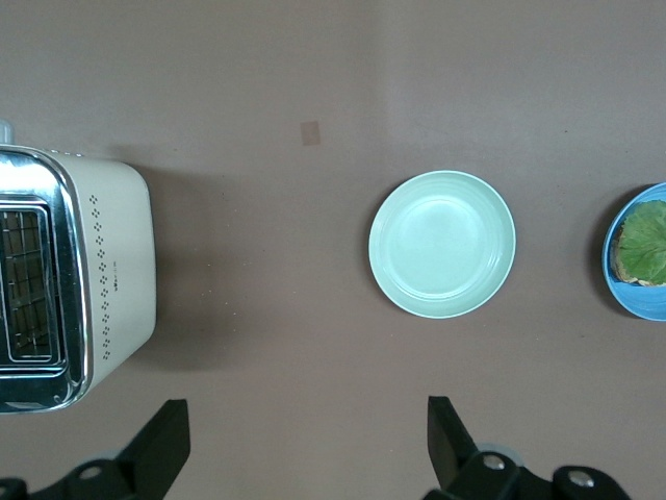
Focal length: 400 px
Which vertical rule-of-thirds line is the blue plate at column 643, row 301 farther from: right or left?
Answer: Left
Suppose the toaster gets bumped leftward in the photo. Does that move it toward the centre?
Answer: No
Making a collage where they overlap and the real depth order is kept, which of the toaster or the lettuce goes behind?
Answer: The lettuce
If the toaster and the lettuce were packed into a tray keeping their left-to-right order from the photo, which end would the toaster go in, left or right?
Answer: Left
